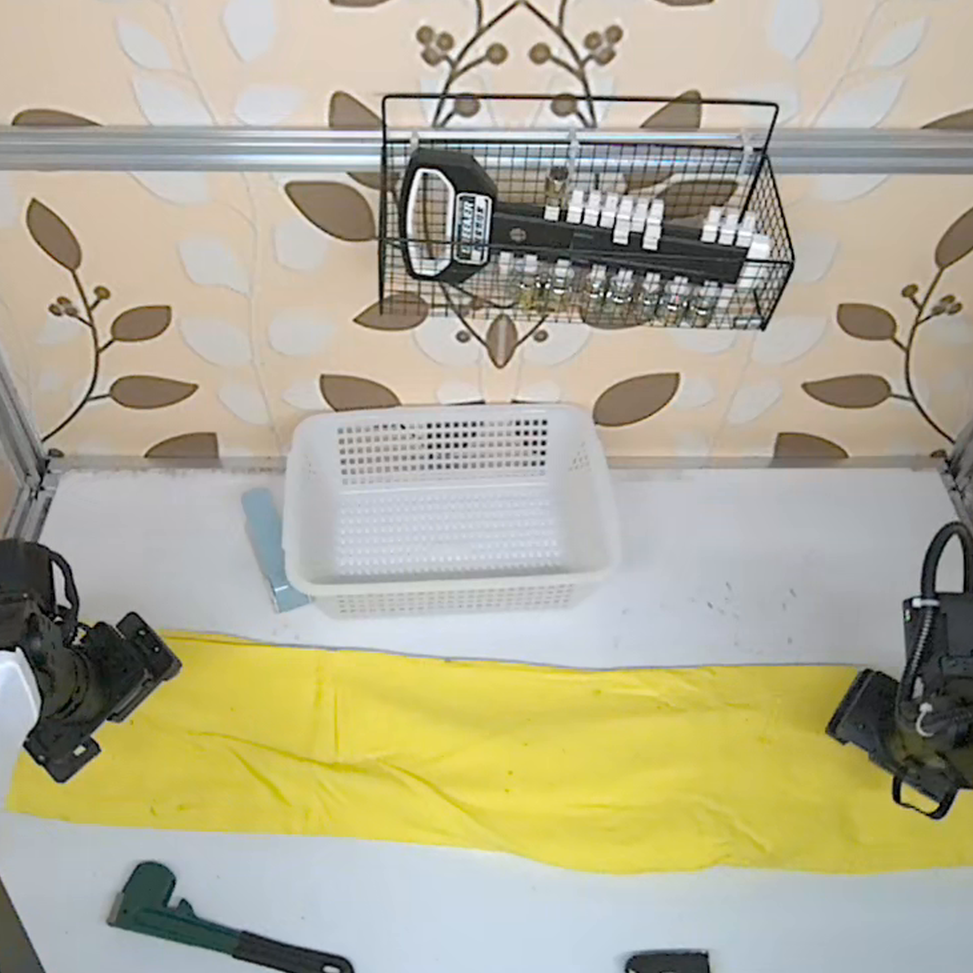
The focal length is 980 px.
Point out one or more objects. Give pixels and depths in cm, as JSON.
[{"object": "white perforated plastic basket", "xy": [385, 509], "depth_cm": 119.0}, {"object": "green pipe wrench", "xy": [149, 901], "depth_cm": 86.7}]
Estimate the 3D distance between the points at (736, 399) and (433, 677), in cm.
51.6
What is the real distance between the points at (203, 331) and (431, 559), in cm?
36.7
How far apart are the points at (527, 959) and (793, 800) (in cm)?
29.0
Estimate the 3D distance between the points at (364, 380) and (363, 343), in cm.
5.8
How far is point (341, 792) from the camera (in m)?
0.935
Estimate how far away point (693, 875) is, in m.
0.898
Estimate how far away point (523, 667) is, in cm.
103.0
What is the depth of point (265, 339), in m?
1.124
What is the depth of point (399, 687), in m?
1.011
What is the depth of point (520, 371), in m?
1.162
